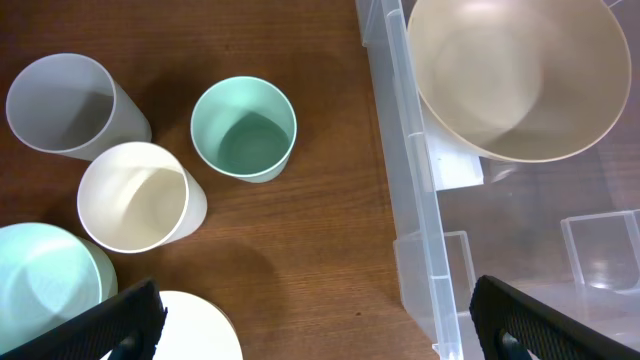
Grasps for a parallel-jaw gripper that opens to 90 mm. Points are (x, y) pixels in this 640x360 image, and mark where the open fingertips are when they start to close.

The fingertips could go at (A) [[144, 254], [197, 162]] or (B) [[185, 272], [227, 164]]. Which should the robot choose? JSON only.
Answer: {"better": "A", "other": "slips"}

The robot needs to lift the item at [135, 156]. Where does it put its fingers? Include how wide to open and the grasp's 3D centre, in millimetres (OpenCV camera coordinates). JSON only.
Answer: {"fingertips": [[159, 256], [193, 161]], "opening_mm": 90, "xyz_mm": [-132, 25, 296]}

